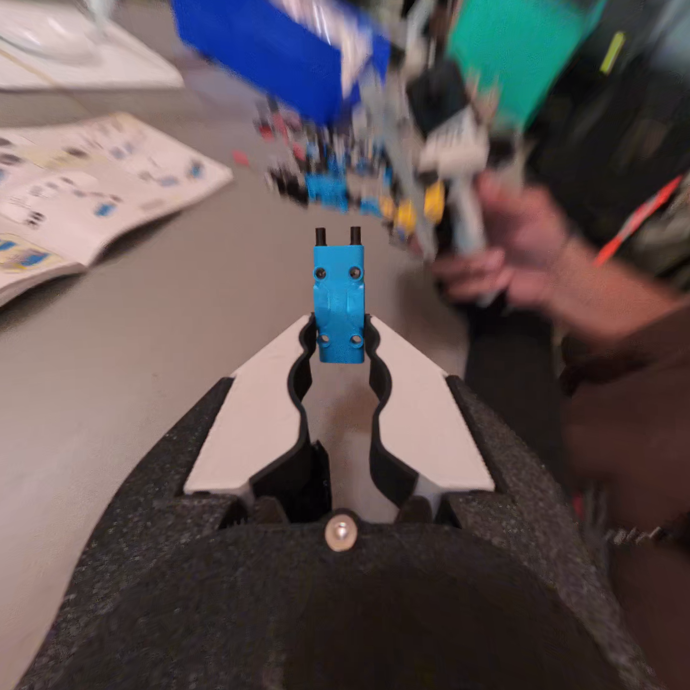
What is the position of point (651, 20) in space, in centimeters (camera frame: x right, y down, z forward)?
(272.6, -288.6, 257.6)

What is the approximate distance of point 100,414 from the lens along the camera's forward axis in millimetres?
157

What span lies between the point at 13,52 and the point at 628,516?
2.191 feet

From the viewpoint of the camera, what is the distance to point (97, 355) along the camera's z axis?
6.80 inches

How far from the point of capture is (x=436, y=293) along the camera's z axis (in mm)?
329

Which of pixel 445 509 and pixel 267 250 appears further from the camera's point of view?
pixel 267 250

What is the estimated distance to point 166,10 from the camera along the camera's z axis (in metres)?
0.489

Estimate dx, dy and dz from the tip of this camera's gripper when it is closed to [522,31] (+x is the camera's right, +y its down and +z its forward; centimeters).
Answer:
(57.6, -100.5, 78.7)

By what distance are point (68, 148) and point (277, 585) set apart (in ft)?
1.178

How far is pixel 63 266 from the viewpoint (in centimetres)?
18.4

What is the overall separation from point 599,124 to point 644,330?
1.311 metres

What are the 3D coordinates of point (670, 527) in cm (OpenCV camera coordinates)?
(19.2, 10.8, 17.0)

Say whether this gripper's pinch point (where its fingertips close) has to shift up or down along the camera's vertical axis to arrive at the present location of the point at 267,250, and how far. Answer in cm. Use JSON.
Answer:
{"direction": "up", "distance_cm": 7.4}

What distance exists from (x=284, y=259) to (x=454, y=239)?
15.0cm

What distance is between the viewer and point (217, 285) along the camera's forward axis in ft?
0.757

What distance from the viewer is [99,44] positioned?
0.353 metres

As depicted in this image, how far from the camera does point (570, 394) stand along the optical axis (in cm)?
30.1

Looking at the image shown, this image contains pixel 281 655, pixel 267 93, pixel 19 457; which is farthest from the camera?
pixel 267 93

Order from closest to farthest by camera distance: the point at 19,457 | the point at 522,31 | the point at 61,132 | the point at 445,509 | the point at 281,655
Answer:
1. the point at 281,655
2. the point at 445,509
3. the point at 19,457
4. the point at 61,132
5. the point at 522,31

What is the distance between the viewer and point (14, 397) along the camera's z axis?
0.149 meters

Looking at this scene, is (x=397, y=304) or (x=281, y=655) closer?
(x=281, y=655)

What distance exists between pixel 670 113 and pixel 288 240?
1.416m

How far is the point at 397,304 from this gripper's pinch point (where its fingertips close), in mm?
155

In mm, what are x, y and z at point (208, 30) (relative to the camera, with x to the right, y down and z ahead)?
(-198, -457, 420)

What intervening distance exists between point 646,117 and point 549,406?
135.1 cm

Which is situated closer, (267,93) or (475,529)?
(475,529)

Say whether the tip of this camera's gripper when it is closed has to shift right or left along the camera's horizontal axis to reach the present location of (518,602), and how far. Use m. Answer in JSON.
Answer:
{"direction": "right", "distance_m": 0.026}
